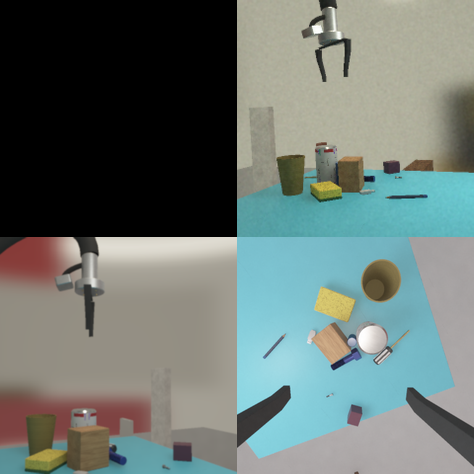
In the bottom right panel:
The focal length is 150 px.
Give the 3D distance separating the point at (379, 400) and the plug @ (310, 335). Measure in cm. About 29.0 cm
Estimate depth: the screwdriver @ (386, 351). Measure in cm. About 42.8 cm
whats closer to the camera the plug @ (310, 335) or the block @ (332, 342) The block
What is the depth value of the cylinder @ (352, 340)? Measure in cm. About 36.9 cm
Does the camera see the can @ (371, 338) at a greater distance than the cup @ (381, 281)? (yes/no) No
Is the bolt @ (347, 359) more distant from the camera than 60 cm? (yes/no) No
